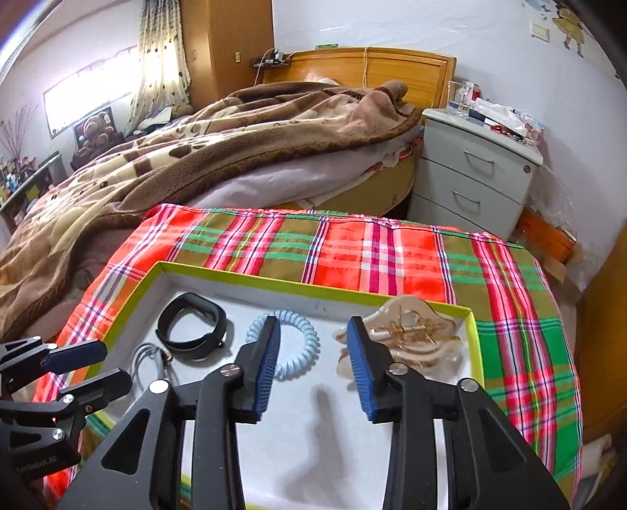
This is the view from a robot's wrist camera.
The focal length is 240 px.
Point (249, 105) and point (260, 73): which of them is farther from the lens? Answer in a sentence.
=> Of point (249, 105) and point (260, 73), the more remote from the camera is point (260, 73).
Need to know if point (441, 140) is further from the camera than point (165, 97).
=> no
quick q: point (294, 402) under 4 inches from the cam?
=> no
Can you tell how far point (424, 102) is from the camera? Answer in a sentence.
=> From the viewpoint of this photo, point (424, 102) is 32.2 inches away.
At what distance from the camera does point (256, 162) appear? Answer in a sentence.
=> The distance from the camera to point (256, 162) comes out to 17.4 inches.
